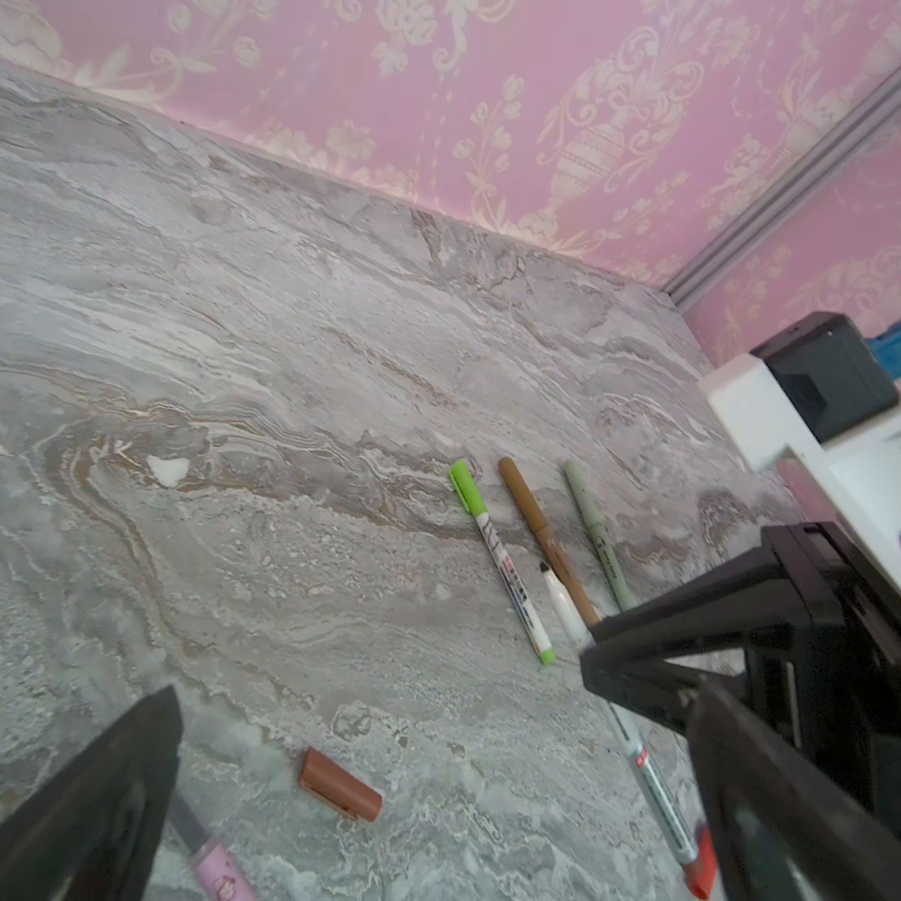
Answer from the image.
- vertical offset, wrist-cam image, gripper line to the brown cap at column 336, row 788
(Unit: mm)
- down by 171 mm
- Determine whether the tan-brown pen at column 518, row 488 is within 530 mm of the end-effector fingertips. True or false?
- true
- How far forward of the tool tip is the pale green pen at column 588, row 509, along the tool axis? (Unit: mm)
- roughly 307 mm
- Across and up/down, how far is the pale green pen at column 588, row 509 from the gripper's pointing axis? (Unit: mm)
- right by 129 mm, then down by 187 mm
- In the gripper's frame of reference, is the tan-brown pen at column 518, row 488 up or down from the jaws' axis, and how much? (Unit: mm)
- down by 155 mm
